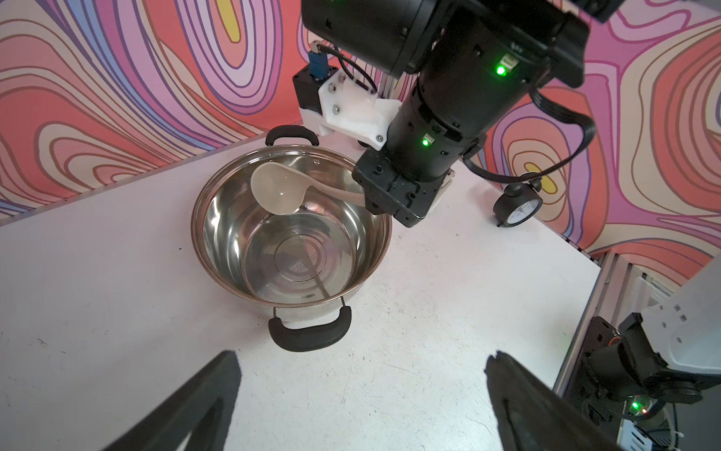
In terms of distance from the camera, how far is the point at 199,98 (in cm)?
50.8

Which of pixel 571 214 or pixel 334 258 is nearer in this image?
pixel 334 258

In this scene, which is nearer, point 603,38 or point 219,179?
point 219,179

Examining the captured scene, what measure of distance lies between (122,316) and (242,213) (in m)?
0.197

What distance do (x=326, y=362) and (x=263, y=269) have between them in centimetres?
16.8

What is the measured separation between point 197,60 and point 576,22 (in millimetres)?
564

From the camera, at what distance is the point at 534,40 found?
0.116 m

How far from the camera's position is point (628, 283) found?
533 millimetres

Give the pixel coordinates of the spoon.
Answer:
(272, 191)

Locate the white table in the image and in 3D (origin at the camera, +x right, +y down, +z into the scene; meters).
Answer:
(92, 314), at (-0.355, 0.110, 0.350)

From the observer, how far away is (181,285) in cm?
38.9

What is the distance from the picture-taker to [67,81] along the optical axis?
377 millimetres

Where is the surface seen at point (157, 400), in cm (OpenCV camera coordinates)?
(-23.7, 19.1, 31.1)

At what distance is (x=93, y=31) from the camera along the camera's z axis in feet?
1.196

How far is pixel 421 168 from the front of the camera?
0.642 feet

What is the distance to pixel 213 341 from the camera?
0.355m

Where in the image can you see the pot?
(216,233)

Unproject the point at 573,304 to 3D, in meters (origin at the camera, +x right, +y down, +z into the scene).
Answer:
(0.400, 0.138, 0.482)

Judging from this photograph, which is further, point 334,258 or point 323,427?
point 334,258

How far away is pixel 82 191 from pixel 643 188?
105.0 centimetres
